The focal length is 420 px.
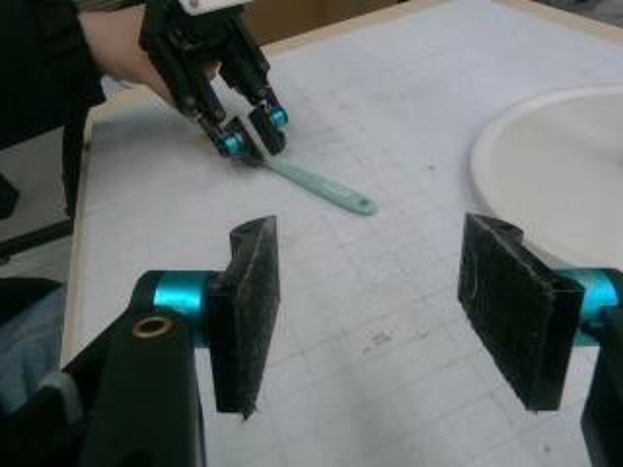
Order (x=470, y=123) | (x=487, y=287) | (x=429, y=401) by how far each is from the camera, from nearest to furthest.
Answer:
(x=487, y=287)
(x=429, y=401)
(x=470, y=123)

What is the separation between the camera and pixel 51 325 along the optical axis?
0.351 meters

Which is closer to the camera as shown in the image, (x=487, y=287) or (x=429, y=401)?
(x=487, y=287)

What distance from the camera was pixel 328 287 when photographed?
0.244 metres

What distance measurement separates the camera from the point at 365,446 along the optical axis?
17.8 cm

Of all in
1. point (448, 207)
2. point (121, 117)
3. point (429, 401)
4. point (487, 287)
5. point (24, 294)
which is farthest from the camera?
point (121, 117)

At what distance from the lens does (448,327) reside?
210 millimetres

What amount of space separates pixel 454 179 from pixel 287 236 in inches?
4.79

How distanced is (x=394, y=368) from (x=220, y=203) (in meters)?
0.185

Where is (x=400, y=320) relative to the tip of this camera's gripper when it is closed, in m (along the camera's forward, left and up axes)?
(0.107, -0.033, -0.037)

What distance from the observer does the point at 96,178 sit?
1.271 ft

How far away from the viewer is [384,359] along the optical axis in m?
0.205

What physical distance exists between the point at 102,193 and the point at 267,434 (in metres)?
0.267

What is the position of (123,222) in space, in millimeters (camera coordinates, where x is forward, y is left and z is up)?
(330, 144, 8)

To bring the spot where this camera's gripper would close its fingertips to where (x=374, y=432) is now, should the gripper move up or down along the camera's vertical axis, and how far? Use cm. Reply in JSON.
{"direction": "down", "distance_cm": 7.8}

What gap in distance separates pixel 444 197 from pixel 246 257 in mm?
220

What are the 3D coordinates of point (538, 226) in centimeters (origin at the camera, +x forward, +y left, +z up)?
(23.1, -12.7, 0.4)

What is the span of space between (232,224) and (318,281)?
3.41 inches

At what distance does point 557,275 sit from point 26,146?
238.8 cm

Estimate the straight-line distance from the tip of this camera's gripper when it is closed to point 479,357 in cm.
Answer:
11.8

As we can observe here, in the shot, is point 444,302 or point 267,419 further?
point 444,302

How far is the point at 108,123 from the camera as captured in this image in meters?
0.470

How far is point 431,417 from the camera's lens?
0.181m

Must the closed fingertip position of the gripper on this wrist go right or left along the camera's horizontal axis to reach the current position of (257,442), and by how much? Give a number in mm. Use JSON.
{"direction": "left", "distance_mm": 37}

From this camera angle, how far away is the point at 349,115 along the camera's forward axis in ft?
1.251

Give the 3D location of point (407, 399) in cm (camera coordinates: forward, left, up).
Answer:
(18.8, -4.4, -7.5)

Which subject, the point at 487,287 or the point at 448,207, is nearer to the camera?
the point at 487,287
